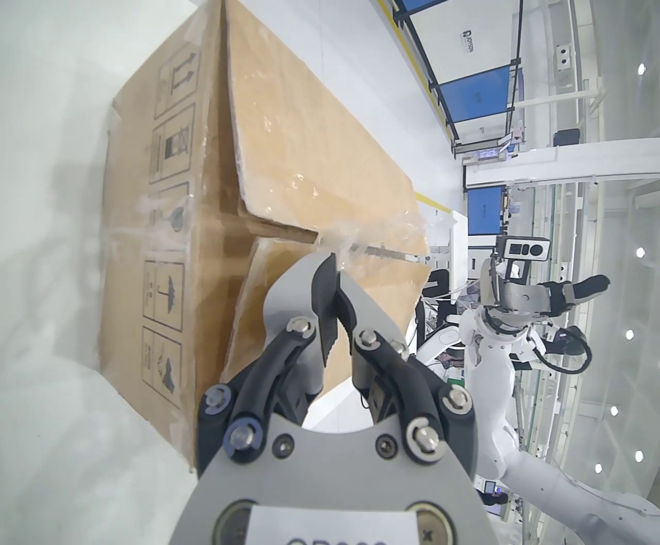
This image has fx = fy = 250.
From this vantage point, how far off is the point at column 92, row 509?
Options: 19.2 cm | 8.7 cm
19.2 cm
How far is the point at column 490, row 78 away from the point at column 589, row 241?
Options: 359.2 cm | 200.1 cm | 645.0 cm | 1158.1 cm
645.0 cm
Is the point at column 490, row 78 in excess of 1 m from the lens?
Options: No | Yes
Yes
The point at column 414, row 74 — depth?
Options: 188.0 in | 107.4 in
107.4 in
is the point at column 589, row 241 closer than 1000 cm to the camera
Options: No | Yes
Yes
